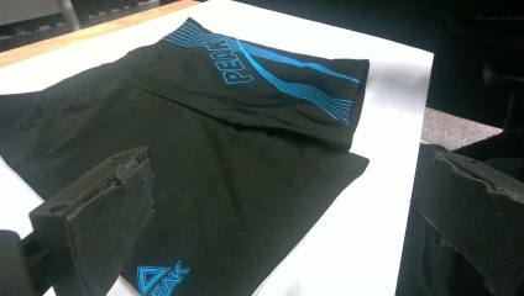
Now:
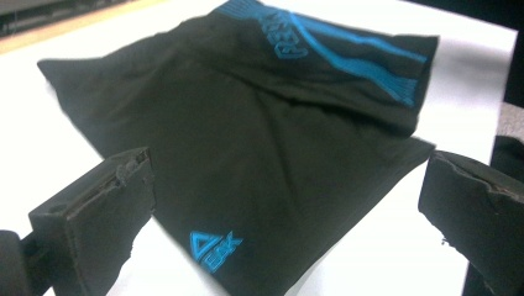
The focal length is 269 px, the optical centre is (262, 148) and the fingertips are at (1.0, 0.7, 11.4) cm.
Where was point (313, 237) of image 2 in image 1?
[260, 257]
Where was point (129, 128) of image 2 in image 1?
[71, 164]
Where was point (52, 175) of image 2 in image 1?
out of view
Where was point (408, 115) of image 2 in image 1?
[345, 133]
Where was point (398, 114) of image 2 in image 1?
[336, 132]
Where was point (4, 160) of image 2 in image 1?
out of view
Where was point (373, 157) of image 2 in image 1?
[315, 174]
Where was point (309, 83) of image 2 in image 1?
[254, 107]
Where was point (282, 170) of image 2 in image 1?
[229, 195]
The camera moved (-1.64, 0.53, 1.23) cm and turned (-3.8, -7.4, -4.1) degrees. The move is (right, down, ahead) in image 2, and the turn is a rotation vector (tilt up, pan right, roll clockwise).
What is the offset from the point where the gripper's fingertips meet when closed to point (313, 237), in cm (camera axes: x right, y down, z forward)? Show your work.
In image 1: (260, 257)
Lens distortion: small
Without the rotation = (260, 257) rotated by (3.8, 7.4, 4.1) degrees = (287, 238)
Parallax in x = 287 - 313 = -26 px
Pixels from centre = 287 - 262 = 25 px
Depth = (focal length * move right - pixels from centre * move ahead) / parallax = (269 * (-1.64) - 25 * 1.23) / (-26) = (-441.16 - 30.75) / (-26) = -471.91 / (-26) = 18.2 cm
Right of the camera = (x - centre x) * depth / focal length = (313 - 262) * 18.2 / 269 = 3.5 cm
Down from the camera = (y - centre y) * depth / focal length = (237 - 148) * 18.2 / 269 = 6.0 cm
Offset = (right, down, depth) - fingertips = (3.5, 6.0, 18.2) - (1.0, 0.7, 11.4) = (2.5, 5.3, 6.8) cm
Between the fingers? no
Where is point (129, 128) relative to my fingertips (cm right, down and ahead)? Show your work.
In image 1: (71, 164)
Lens distortion: small, but the parallax is too slight for a reliable depth
Depth by eye ≈ 24.0 cm
Right of the camera = (x - centre x) * depth / focal length = (129 - 262) * 24.0 / 269 = -11.9 cm
Down from the camera = (y - centre y) * depth / focal length = (128 - 148) * 24.0 / 269 = -1.8 cm
Offset = (right, down, depth) - fingertips = (-11.9, -1.8, 24.0) - (1.0, 0.7, 11.4) = (-12.9, -2.5, 12.6) cm
Between the fingers? no
